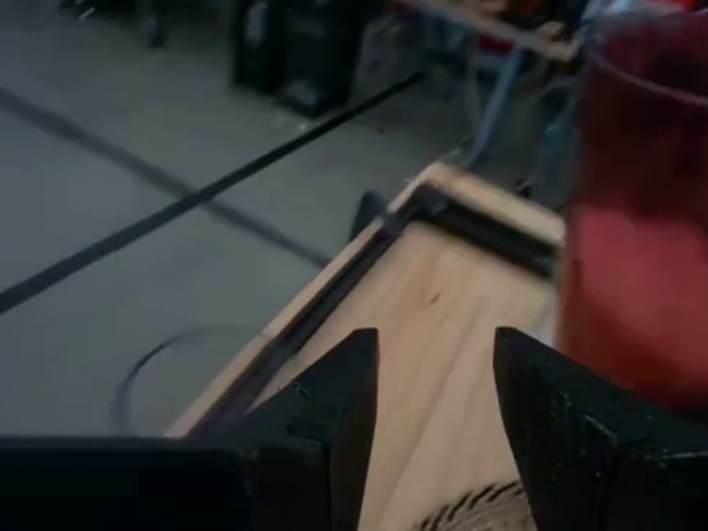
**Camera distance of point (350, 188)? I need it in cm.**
About 237.7 cm

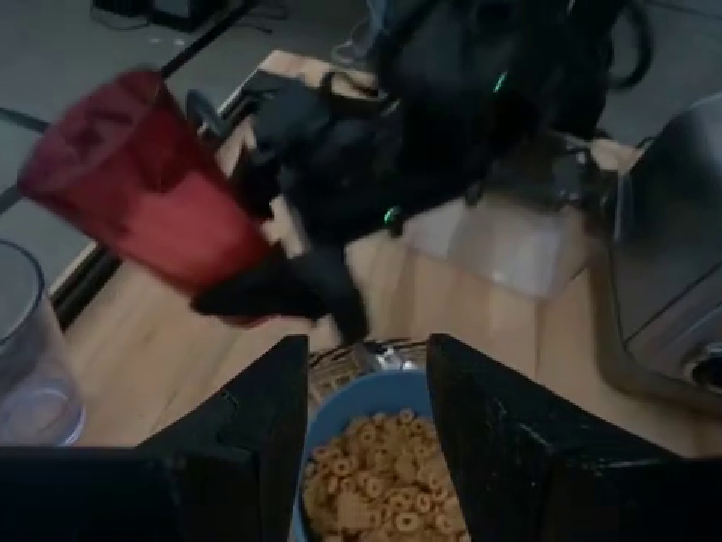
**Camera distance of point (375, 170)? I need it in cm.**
About 28.9 cm

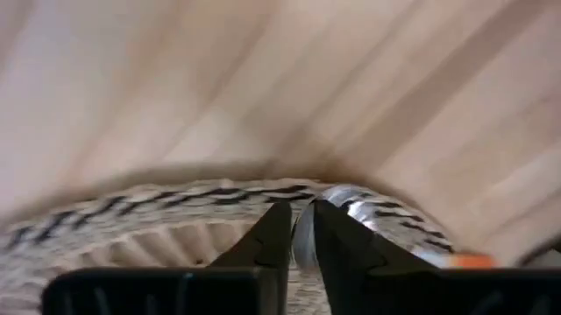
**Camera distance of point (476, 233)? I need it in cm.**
About 18.7 cm

